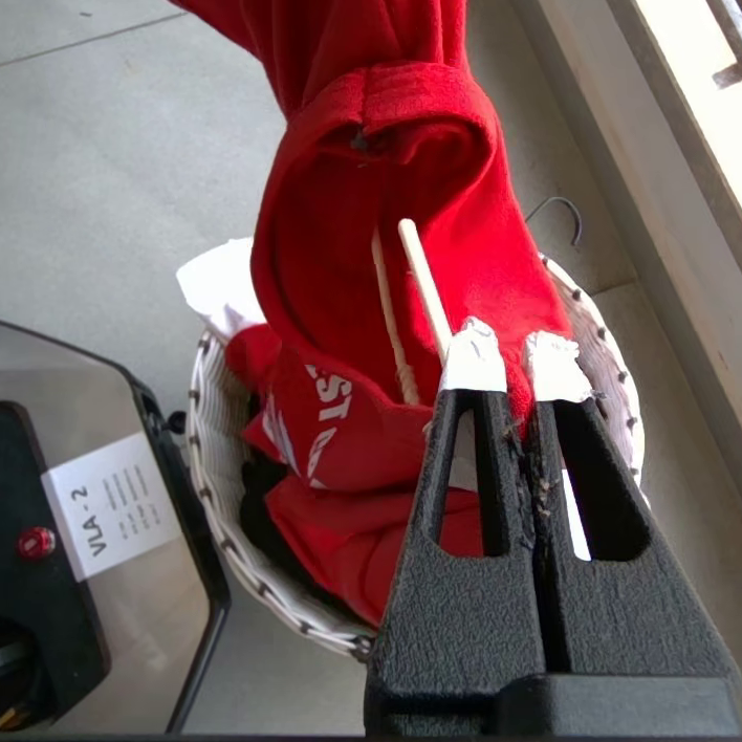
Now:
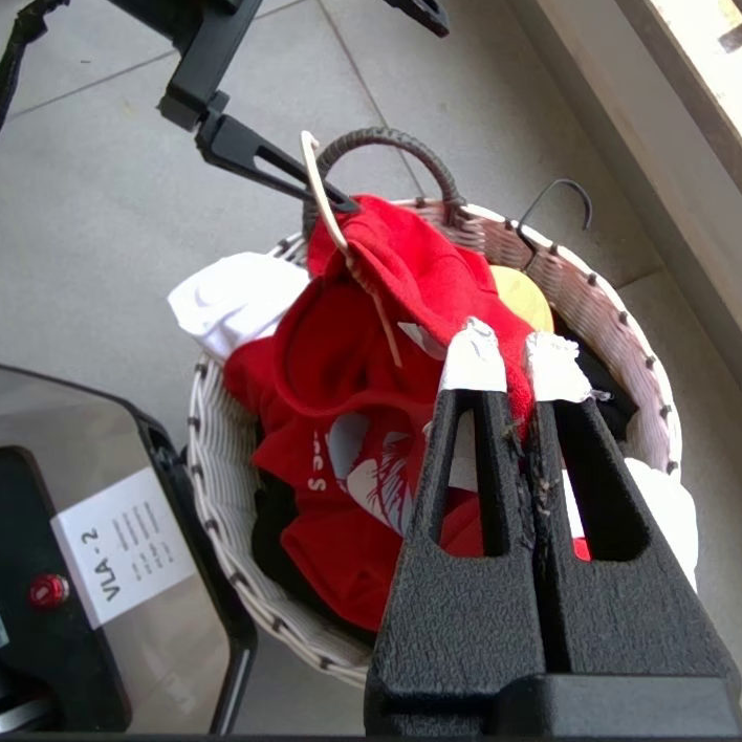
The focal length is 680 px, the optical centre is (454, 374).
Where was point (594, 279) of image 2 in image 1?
[578, 294]
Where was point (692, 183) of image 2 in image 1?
[672, 206]
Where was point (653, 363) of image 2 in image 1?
[625, 377]
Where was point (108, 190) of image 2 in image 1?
[103, 148]
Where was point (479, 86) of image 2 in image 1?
[478, 85]
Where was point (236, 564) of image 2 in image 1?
[226, 531]
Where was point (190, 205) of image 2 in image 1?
[185, 173]
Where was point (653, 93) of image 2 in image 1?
[645, 117]
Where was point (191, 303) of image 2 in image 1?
[199, 282]
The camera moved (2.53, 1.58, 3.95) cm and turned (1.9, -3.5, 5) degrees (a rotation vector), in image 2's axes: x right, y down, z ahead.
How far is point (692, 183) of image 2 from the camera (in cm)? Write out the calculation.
Match in image 1: (672, 206)
Lens distortion: small
Without the rotation = (672, 206) rotated by (-1.9, 3.5, -5) degrees = (702, 206)
Disparity in y = 206 - 183 = 23 px
Pixels from centre = 206 - 374 = -168 px
Depth = (focal length * move down - pixels from centre * move ahead) / disparity = (680 * 1.58 - (-168) * 3.95) / 23 = (1074.4 - (-663.6)) / 23 = 1738 / 23 = 75.6 cm
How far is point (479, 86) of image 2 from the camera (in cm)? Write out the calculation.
Match in image 1: (478, 85)
Lens distortion: small
Without the rotation = (478, 85) rotated by (-1.9, 3.5, -5) degrees = (495, 108)
Disparity in y = 108 - 86 = 22 px
Pixels from centre = 108 - 374 = -266 px
Depth = (focal length * move down - pixels from centre * move ahead) / disparity = (680 * 1.58 - (-266) * 3.95) / 22 = (1074.4 - (-1050.7)) / 22 = 2125.1 / 22 = 96.6 cm
